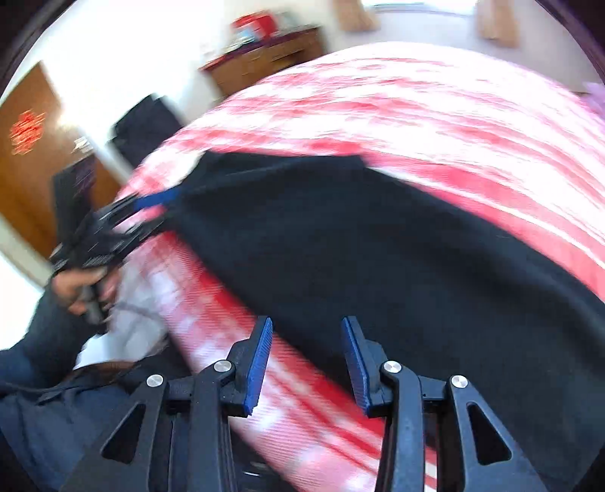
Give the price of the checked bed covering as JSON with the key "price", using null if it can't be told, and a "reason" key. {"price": null, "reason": "The photo doesn't show what the bed covering cost, so I can't tell."}
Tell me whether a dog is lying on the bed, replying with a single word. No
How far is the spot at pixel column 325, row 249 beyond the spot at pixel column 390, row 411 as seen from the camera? About 12.3 cm
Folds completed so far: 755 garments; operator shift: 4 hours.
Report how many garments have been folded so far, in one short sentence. So far, 755 garments have been folded.
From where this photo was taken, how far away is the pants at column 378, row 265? About 16.1 cm
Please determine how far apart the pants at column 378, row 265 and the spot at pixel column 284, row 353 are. About 9.2 cm
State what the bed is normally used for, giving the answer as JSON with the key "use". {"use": "sleeping or resting on"}
